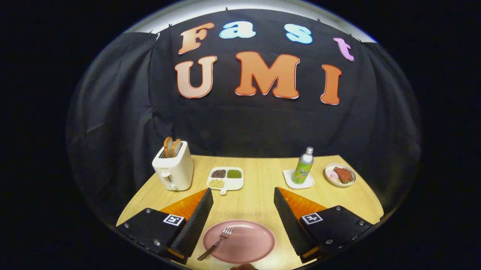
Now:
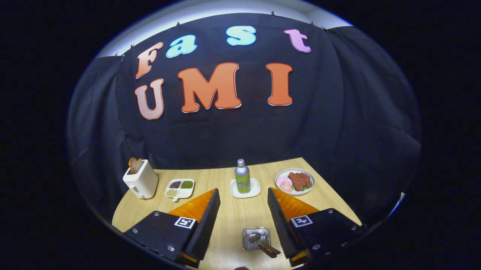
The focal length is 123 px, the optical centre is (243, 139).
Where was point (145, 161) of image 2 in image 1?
[184, 143]
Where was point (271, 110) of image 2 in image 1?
[321, 107]
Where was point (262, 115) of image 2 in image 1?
[312, 110]
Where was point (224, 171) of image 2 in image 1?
[271, 161]
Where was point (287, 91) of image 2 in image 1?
[336, 92]
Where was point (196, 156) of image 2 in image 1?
[238, 144]
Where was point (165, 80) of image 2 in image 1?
[219, 58]
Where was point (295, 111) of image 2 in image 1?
[338, 112]
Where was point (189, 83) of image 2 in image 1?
[248, 65]
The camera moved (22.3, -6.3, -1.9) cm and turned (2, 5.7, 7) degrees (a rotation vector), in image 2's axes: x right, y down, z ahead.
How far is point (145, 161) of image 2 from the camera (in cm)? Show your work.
Match in image 1: (184, 143)
Lens distortion: too large to triangulate
Depth ≈ 52.0 cm
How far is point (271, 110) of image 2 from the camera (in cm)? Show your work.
Match in image 1: (321, 107)
Lens distortion: too large to triangulate
Depth ≈ 68.9 cm
